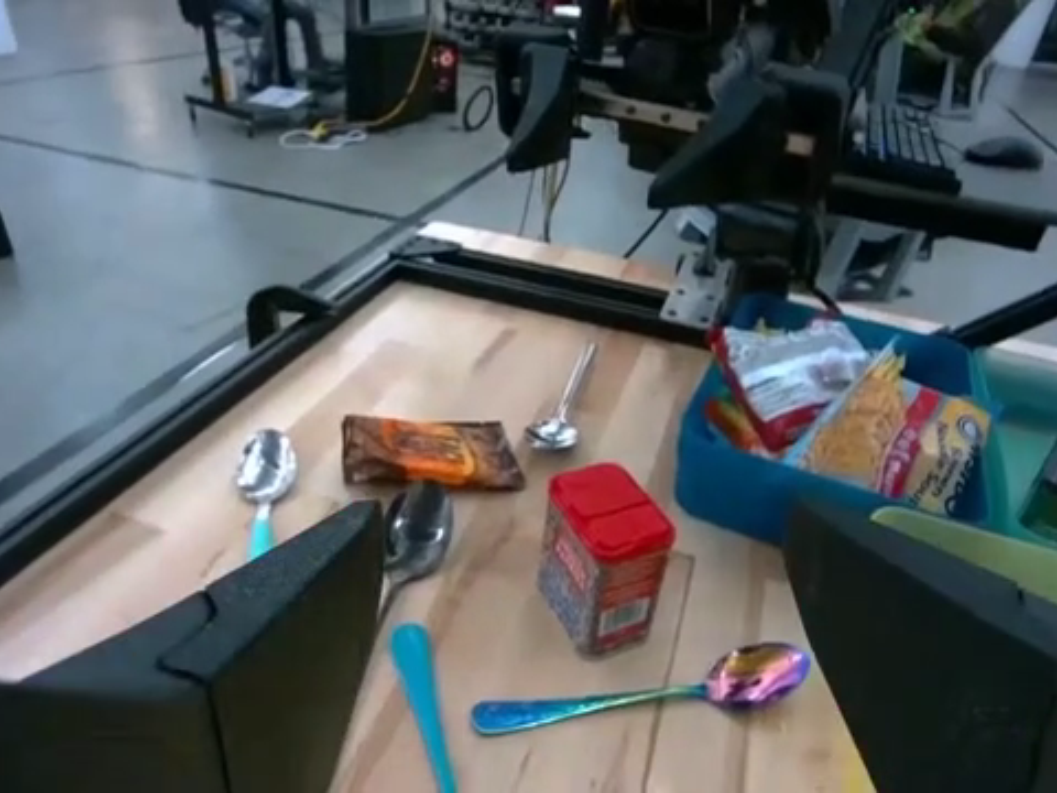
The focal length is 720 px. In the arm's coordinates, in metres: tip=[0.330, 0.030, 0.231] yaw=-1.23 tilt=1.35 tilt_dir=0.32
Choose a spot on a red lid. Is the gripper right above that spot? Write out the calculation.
Red lid: at (619, 525)
Going straight down, the gripper lands: below the image
Offset right in the image ≈ 0.051 m
Offset up in the image ≈ 0.185 m
Image right, in the arm's axes = (cos(yaw), sin(yaw)) = (cos(-1.23), sin(-1.23)) = (0.334, -0.942)
Image up, in the arm's axes = (-sin(yaw), cos(yaw)) = (0.942, 0.334)
Move = offset right × image right + offset up × image up = 0.051 × (0.334, -0.942) + 0.185 × (0.942, 0.334) = (0.191, 0.014) m
New position = tip + move = (0.330, 0.030) + (0.191, 0.014) = (0.521, 0.044) m
Length of the move = √(0.191² + 0.014²) = 0.192 m
Lined up (within 0.02 m)? 0.192 ≥ 0.02, so no
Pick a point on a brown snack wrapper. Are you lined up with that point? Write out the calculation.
Brown snack wrapper: at (454, 452)
Going straight down, the gripper lands: below the image
Offset right in the image ≈ -0.041 m
Offset up in the image ≈ 0.324 m
Image right, in the arm's axes = (cos(yaw), sin(yaw)) = (cos(-1.23), sin(-1.23)) = (0.334, -0.942)
Image up, in the arm's axes = (-sin(yaw), cos(yaw)) = (0.942, 0.334)
Move = offset right × image right + offset up × image up = -0.041 × (0.334, -0.942) + 0.324 × (0.942, 0.334) = (0.292, 0.147) m
New position = tip + move = (0.330, 0.030) + (0.292, 0.147) = (0.622, 0.177) m
Length of the move = √(0.292² + 0.147²) = 0.327 m
Lined up (within 0.02 m)? 0.327 ≥ 0.02, so no
